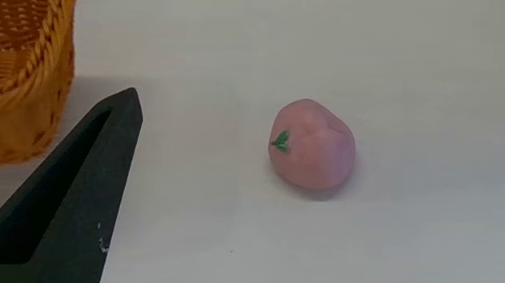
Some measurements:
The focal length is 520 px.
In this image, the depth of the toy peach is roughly 30.8 cm.
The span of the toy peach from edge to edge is 5.6 cm.
